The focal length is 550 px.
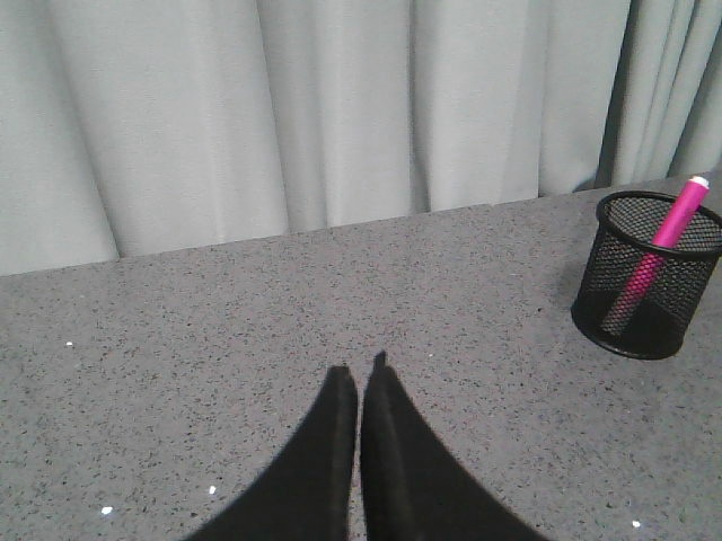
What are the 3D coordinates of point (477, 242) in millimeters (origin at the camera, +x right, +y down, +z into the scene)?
(114, -5, 545)

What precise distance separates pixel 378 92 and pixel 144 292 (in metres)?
0.27

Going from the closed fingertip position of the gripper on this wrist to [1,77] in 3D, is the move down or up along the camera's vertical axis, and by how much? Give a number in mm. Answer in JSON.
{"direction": "up", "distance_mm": 157}

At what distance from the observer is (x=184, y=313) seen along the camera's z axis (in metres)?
0.45

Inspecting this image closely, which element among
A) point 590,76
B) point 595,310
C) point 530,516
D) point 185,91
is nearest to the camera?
point 530,516

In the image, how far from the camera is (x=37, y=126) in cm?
43.5

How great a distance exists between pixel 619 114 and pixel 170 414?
1.851 ft

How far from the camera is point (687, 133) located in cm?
67.7

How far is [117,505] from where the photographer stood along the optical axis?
12.30 inches

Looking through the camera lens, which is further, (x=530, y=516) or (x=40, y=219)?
(x=40, y=219)

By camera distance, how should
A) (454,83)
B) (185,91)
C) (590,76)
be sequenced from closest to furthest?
1. (185,91)
2. (454,83)
3. (590,76)

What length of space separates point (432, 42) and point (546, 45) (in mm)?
110

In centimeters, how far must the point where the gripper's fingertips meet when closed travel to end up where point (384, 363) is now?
29.3

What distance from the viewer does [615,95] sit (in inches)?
25.05

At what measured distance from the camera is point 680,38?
59.1cm

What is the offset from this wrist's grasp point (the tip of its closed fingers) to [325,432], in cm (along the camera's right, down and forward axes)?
(-0.5, -0.5, -3.2)

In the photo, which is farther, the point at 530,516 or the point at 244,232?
the point at 244,232

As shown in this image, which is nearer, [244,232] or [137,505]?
[137,505]

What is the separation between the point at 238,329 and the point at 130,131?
7.97 inches

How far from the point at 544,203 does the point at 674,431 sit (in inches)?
11.87

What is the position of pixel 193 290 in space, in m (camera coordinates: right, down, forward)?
(-0.143, 0.036, 0.475)

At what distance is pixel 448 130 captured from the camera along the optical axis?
0.56m

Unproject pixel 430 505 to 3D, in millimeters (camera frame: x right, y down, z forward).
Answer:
(8, 31, 67)

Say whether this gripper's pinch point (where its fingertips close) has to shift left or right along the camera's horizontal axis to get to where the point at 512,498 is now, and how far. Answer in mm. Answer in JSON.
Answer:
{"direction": "right", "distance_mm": 86}

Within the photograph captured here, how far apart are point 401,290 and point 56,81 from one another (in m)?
0.32

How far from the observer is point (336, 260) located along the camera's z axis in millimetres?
514

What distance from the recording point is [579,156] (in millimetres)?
656
